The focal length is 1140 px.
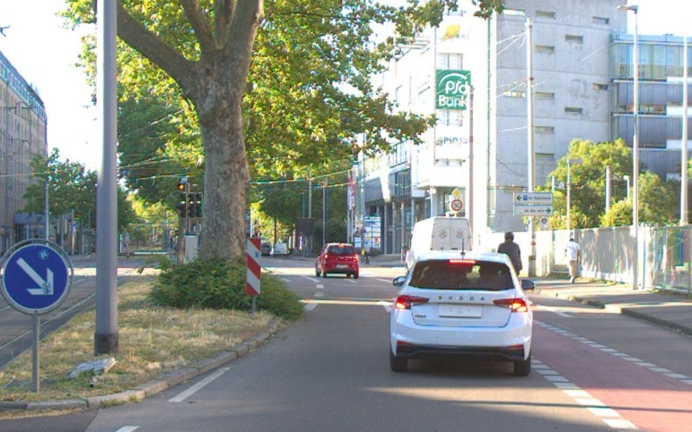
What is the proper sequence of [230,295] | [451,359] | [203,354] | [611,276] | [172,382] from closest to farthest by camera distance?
1. [172,382]
2. [451,359]
3. [203,354]
4. [230,295]
5. [611,276]

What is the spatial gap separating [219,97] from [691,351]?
10.9 metres

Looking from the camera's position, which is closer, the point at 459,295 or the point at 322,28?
the point at 459,295

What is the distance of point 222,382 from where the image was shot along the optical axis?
1232cm

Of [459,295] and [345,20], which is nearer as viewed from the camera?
[459,295]

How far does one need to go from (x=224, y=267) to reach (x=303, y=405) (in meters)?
12.3

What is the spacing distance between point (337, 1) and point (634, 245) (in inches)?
469

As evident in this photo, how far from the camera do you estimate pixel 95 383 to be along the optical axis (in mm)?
11113

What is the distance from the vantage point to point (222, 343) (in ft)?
51.0

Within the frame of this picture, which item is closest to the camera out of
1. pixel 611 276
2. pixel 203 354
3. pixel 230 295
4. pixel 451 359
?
pixel 451 359

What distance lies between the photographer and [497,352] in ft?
42.0

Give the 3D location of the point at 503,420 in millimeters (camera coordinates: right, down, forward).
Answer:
(1368, 1696, 9791)

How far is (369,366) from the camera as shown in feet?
45.8

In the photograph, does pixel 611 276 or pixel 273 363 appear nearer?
pixel 273 363

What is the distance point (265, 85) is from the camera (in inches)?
1194

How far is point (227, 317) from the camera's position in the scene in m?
19.9

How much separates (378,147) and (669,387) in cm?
2096

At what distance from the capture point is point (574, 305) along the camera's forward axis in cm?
2983

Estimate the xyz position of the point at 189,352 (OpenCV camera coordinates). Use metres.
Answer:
(-1.97, 1.63, 14.37)

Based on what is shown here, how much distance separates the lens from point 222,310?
21197 mm

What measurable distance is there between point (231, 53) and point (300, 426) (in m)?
15.2

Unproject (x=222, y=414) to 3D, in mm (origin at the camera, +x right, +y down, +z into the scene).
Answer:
(-1087, 1670, 10068)

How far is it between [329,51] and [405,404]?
25.9m
